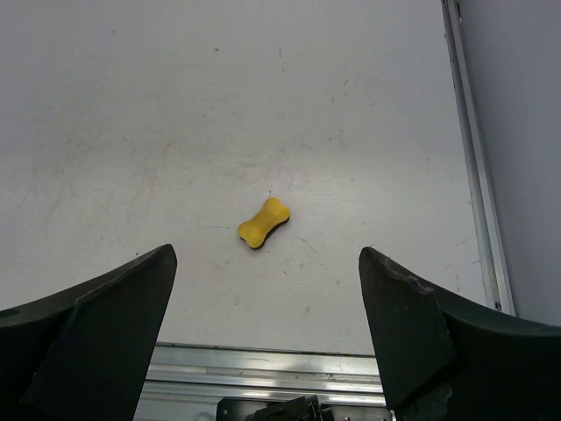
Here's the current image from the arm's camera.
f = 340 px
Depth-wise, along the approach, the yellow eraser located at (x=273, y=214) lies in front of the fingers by 21.3 centimeters.
